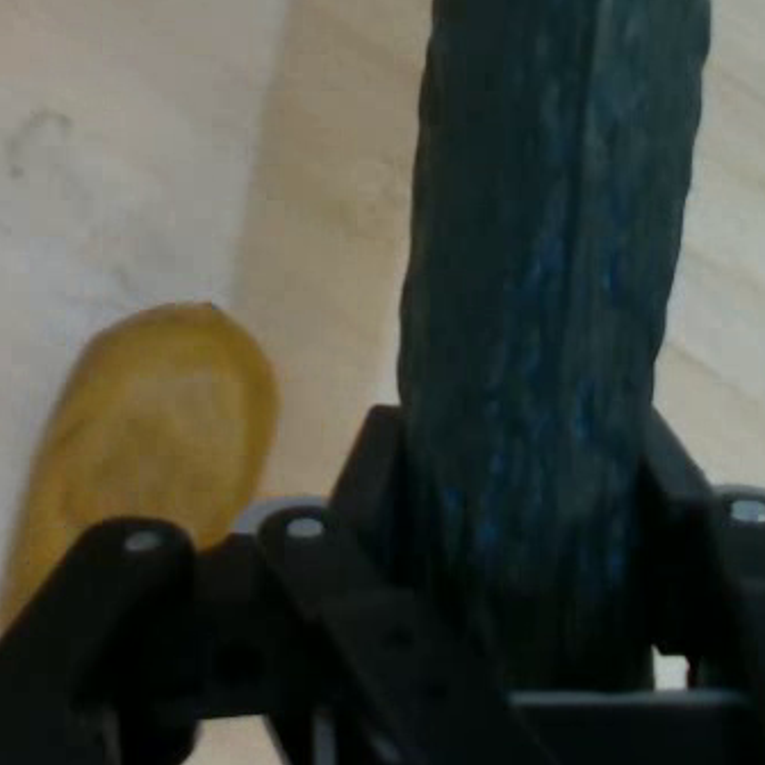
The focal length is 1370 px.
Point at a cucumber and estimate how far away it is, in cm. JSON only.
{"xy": [570, 19], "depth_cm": 14.9}
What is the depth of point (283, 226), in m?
0.36
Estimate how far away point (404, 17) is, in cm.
37.8
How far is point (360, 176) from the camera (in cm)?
36.4
